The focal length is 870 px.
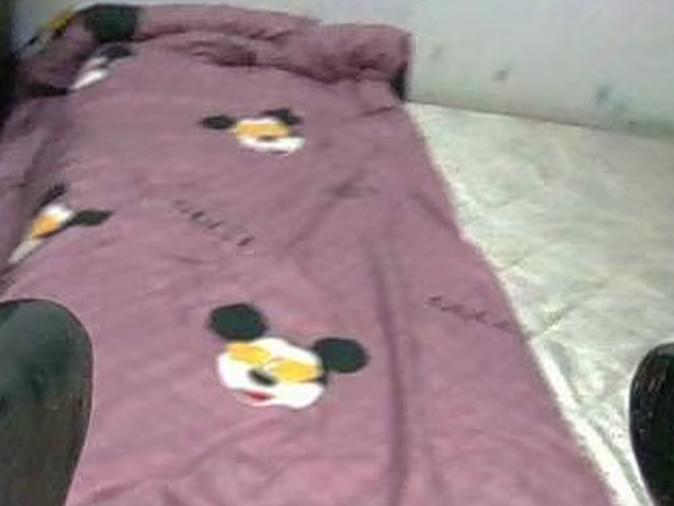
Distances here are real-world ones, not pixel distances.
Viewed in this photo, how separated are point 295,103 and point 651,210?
0.54 metres

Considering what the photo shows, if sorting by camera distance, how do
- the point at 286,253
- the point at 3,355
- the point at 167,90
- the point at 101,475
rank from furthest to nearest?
the point at 167,90 > the point at 286,253 > the point at 101,475 > the point at 3,355

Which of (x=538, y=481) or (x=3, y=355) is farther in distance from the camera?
(x=538, y=481)

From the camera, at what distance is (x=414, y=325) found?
821 mm

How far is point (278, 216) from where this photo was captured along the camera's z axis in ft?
3.17

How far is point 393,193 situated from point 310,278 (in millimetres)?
244

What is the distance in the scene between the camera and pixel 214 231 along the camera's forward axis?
91.4 cm

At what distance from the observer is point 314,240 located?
0.94 m

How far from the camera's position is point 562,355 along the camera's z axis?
34.63 inches

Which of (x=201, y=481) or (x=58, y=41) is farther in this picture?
(x=58, y=41)

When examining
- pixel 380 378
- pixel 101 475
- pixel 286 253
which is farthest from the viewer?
pixel 286 253

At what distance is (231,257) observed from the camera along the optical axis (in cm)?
87.9

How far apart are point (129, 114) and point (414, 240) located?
1.374ft

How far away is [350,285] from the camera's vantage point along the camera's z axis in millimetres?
871

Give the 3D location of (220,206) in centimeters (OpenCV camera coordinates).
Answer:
(-12.9, -5.1, 96.5)

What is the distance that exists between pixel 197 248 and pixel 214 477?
0.33 meters

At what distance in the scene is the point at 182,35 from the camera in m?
1.32

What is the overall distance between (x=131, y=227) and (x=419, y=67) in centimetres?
75.1

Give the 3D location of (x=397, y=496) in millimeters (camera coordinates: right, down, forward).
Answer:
(43, 175, 619)

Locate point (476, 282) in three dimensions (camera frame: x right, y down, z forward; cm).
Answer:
(14.6, 3.2, 92.3)

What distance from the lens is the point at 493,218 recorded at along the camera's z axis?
1144 mm

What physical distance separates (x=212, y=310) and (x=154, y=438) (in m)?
0.18

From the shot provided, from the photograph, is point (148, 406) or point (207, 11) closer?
point (148, 406)
